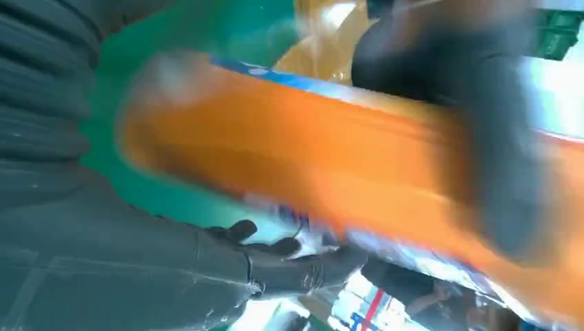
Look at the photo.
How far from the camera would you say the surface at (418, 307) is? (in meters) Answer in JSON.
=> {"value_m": 2.25}
